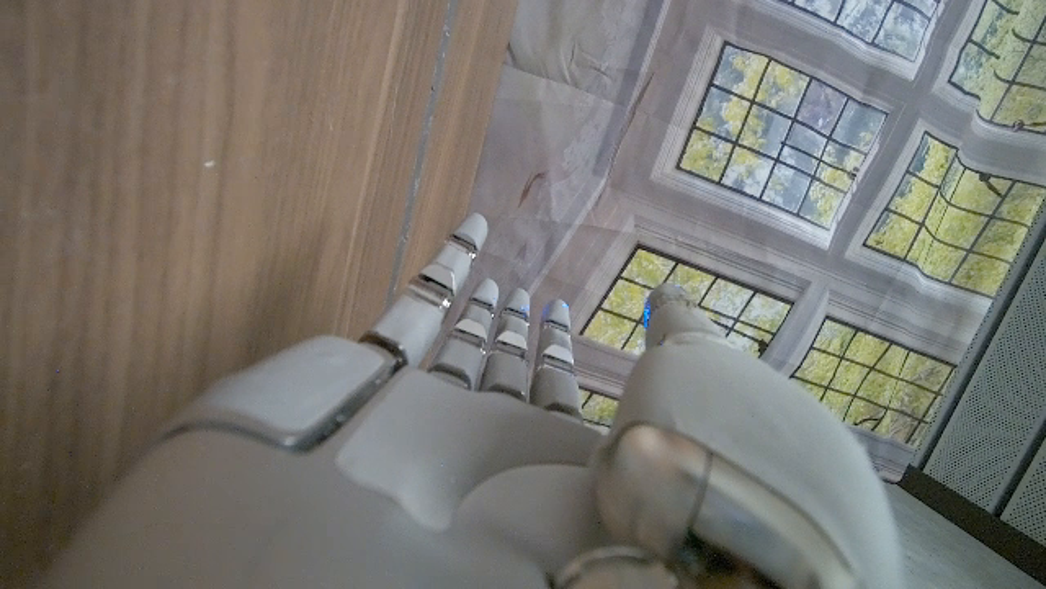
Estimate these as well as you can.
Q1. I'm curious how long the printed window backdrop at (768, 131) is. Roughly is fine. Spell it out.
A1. twenty-six centimetres

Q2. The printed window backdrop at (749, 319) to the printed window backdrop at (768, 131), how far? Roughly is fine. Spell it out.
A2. twenty-seven centimetres

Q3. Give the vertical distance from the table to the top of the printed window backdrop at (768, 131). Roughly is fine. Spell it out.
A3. fifty-four centimetres

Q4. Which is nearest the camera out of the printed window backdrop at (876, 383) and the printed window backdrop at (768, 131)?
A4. the printed window backdrop at (768, 131)

